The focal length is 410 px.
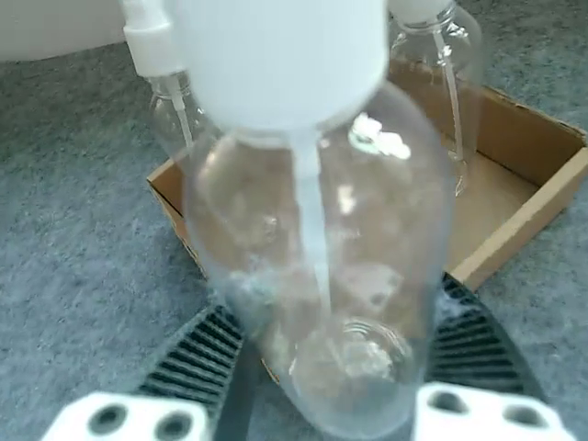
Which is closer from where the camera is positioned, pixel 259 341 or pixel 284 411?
pixel 259 341

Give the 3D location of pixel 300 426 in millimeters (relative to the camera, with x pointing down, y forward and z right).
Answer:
(91, 182, 3)

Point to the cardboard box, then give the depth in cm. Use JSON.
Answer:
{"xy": [528, 206], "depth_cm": 16.5}

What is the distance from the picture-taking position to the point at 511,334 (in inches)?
7.02

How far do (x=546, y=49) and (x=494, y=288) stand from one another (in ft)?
0.542

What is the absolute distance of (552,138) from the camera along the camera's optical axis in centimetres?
17.6

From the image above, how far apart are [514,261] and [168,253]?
189 mm

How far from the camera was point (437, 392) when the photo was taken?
7.7 cm

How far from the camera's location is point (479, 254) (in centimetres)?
15.9

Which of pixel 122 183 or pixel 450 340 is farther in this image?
pixel 122 183

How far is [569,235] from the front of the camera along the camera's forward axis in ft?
0.635

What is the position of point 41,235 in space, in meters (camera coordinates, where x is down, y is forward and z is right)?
(0.011, 0.294, -0.178)

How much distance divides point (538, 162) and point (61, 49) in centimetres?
45.2

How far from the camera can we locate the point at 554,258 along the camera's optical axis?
19.0cm

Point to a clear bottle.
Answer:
[311, 231]

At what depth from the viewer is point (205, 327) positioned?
0.102 meters

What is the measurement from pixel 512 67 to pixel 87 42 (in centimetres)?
38.8

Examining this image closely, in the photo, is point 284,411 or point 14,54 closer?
point 284,411

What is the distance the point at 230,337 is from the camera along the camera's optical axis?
0.331ft
